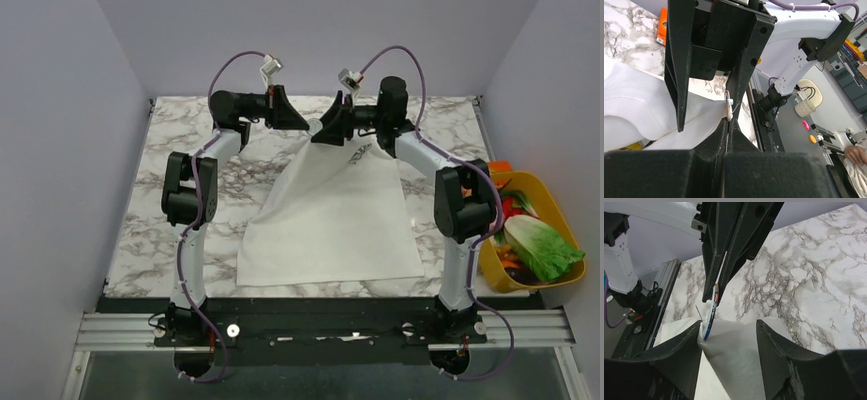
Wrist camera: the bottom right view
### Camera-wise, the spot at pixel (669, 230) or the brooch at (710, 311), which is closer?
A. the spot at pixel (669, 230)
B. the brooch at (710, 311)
B.

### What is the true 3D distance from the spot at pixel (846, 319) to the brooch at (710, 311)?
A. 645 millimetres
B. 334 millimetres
B.

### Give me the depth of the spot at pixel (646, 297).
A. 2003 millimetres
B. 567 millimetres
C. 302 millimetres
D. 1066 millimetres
B.

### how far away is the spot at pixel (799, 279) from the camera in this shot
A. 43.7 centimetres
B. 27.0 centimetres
A.

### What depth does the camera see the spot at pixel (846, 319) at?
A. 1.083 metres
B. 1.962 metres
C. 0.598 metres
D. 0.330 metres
D.

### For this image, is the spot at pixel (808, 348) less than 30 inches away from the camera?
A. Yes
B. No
A.

